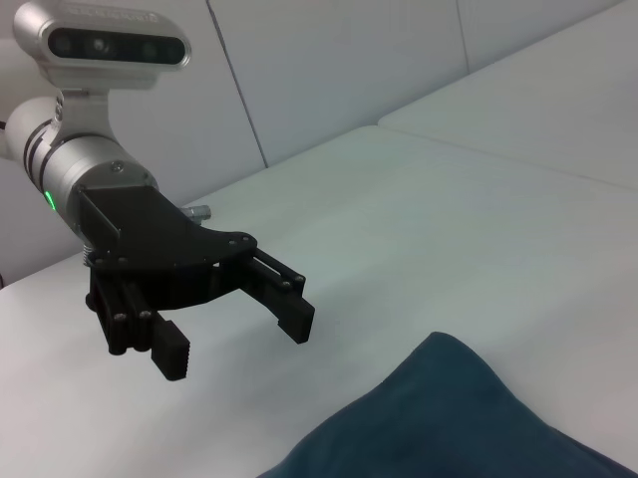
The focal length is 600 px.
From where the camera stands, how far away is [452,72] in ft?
3.262

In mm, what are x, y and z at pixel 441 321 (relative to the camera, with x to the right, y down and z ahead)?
(88, 60, 457)

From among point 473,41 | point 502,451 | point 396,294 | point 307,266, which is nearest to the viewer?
point 502,451

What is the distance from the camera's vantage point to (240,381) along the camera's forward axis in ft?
1.533

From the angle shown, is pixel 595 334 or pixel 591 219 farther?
pixel 591 219

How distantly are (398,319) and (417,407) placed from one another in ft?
0.412

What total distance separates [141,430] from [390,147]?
1.655 feet

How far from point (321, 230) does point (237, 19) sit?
1.164 ft

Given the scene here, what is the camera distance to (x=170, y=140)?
849 millimetres

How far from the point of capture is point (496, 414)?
34.3 centimetres

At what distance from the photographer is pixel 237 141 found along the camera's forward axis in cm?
88.8

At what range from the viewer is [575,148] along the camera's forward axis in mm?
643

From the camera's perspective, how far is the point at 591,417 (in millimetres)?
342

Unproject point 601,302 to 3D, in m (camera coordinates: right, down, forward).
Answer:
(0.192, 0.042, 0.423)

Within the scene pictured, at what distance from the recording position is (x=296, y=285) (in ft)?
1.098

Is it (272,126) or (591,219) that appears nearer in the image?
(591,219)

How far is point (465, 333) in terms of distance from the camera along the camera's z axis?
436 mm

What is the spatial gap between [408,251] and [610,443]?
10.55 inches

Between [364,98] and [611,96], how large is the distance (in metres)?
0.356

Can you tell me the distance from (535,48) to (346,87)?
0.341 m

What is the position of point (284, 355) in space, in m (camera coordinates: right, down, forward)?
(-0.032, 0.090, 0.480)

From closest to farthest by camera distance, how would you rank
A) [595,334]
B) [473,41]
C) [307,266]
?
[595,334] < [307,266] < [473,41]
